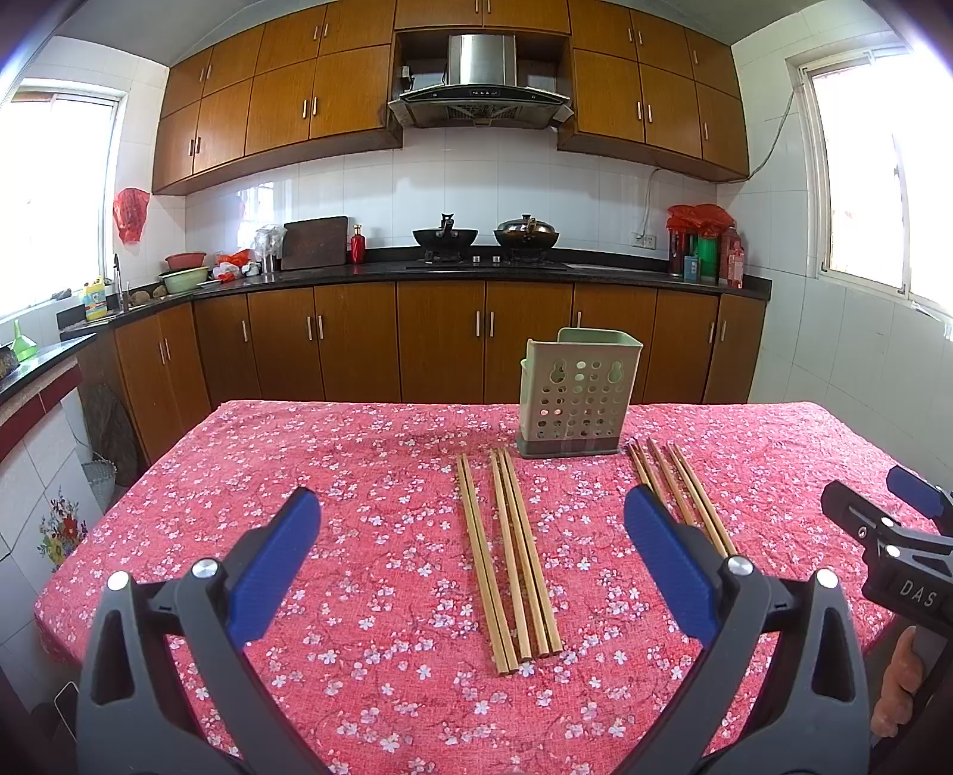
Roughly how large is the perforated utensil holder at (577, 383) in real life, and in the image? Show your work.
Real size: about 15.8 cm
Opposite edges: (576, 455), (583, 328)
Apparent size = sqrt((583 - 576)^2 + (455 - 328)^2) = 127 px
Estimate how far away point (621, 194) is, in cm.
186.9
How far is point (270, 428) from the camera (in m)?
0.473
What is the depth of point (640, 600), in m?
0.231
